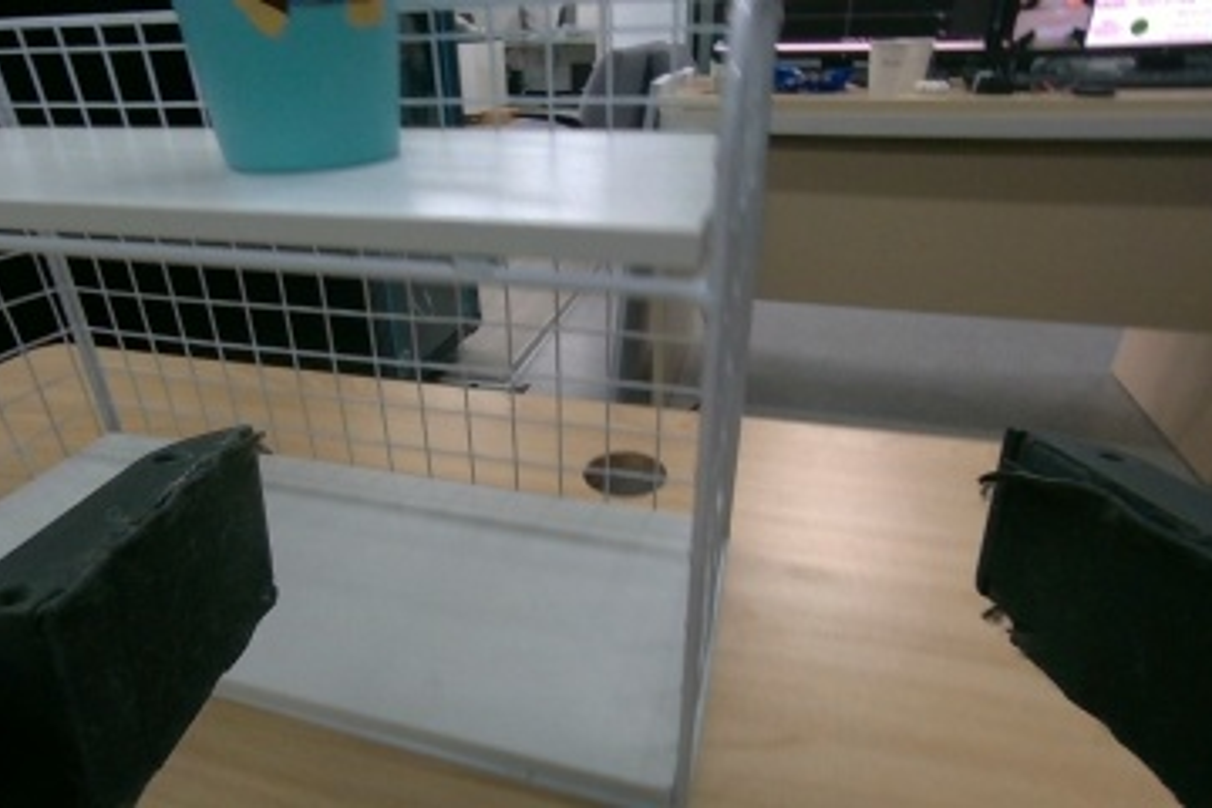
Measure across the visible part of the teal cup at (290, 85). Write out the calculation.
Real size ≈ 6.1 cm
Opposite edges: (200, 85), (398, 85)
Size in the image = 398 - 200 = 198 px
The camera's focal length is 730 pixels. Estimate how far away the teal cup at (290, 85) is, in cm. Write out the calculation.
Distance from the camera = focal length * real size / size in the image = 730 * 6.1 / 198 = 22.5 cm
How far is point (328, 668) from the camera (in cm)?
29.3
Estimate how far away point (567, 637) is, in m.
0.30
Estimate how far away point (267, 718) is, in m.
0.29
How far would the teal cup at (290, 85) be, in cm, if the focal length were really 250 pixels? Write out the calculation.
Distance from the camera = focal length * real size / size in the image = 250 * 6.1 / 198 = 7.7 cm
